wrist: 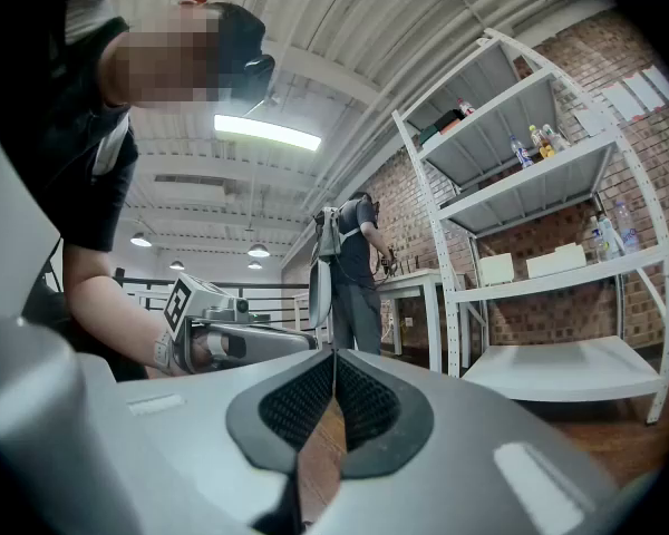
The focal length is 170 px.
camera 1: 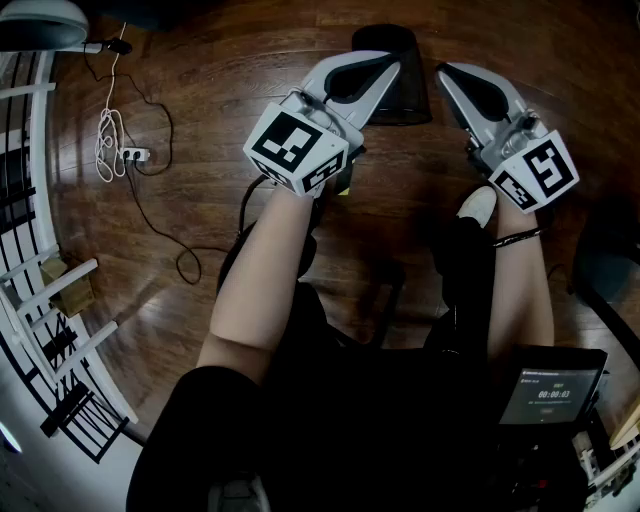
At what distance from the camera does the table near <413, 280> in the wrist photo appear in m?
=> 0.94
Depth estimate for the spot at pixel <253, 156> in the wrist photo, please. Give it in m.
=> 2.14
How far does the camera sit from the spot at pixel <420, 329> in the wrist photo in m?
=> 1.41
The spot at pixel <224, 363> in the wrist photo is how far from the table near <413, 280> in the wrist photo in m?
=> 0.99
